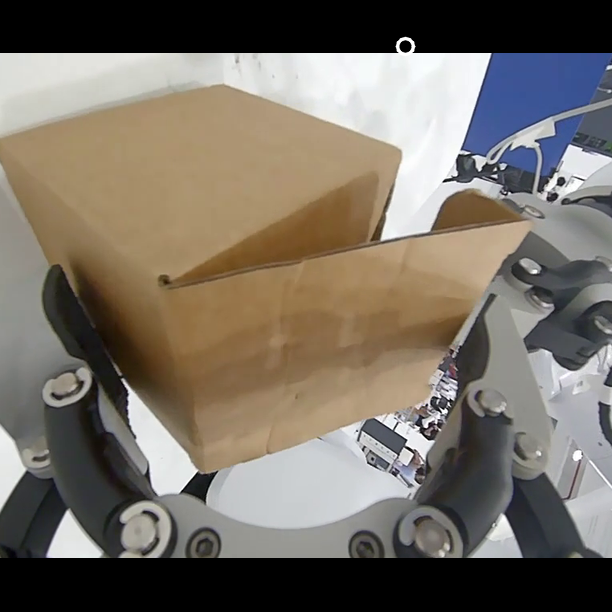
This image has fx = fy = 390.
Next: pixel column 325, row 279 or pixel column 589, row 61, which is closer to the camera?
Pixel column 325, row 279.
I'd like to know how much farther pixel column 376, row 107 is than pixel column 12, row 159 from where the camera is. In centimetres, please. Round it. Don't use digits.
Eighteen centimetres.
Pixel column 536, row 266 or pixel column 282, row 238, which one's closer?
Pixel column 282, row 238.
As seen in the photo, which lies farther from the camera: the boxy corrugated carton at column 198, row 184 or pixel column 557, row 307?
Pixel column 557, row 307.
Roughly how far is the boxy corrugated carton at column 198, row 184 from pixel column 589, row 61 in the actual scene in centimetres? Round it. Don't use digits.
One hundred ten centimetres.
